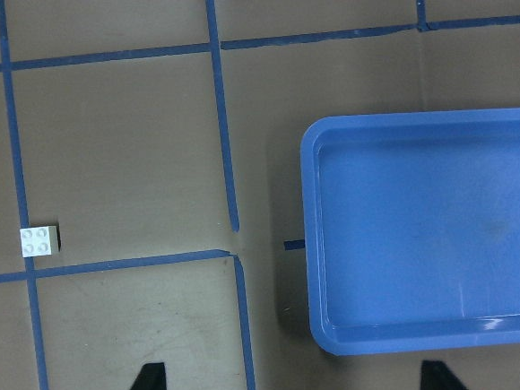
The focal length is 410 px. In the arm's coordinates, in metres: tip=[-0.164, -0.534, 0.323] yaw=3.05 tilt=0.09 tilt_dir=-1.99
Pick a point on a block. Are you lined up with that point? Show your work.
Block: at (39, 239)
Going straight down, the gripper lands at: (265, 261)
Gap right in the picture ≈ -0.262 m
Gap up in the picture ≈ 0.030 m
Picture right, in the arm's axes = (cos(yaw), sin(yaw)) = (cos(3.05), sin(3.05)) = (-0.996, 0.091)
Picture up, in the arm's axes = (-sin(yaw), cos(yaw)) = (-0.091, -0.996)
Move = gap right × picture right + gap up × picture up = -0.262 × (-0.996, 0.091) + 0.030 × (-0.091, -0.996) = (0.258, -0.054) m
Target = tip + move = (-0.164, -0.534) + (0.258, -0.054) = (0.094, -0.588) m
Distance to move = √(0.258² + (-0.054)²) = 0.264 m
Lined up (within 0.02 m)? 0.264 ≥ 0.02, so no
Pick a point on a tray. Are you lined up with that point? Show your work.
Tray: at (425, 202)
Going straight down, the gripper lands at: (265, 261)
Gap right in the picture ≈ 0.191 m
Gap up in the picture ≈ 0.068 m
Picture right, in the arm's axes = (cos(yaw), sin(yaw)) = (cos(3.05), sin(3.05)) = (-0.996, 0.091)
Picture up, in the arm's axes = (-sin(yaw), cos(yaw)) = (-0.091, -0.996)
Move = gap right × picture right + gap up × picture up = 0.191 × (-0.996, 0.091) + 0.068 × (-0.091, -0.996) = (-0.196, -0.050) m
Target = tip + move = (-0.164, -0.534) + (-0.196, -0.050) = (-0.360, -0.584) m
Distance to move = √((-0.196)² + (-0.050)²) = 0.202 m
Lined up (within 0.02 m)? 0.202 ≥ 0.02, so no
